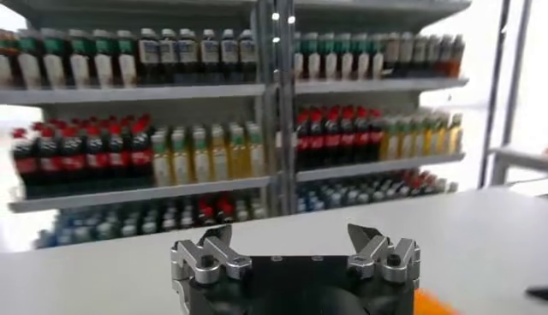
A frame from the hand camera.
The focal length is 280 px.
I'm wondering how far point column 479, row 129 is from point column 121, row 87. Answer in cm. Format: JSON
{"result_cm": 236.5}
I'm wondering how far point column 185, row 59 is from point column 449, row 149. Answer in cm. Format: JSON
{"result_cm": 125.3}
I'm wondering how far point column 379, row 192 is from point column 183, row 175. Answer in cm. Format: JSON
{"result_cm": 89.3}
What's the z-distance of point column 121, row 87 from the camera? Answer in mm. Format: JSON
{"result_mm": 985}
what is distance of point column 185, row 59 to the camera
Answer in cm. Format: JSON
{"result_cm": 101.7}
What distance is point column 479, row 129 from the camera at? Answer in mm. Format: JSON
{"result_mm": 2103}
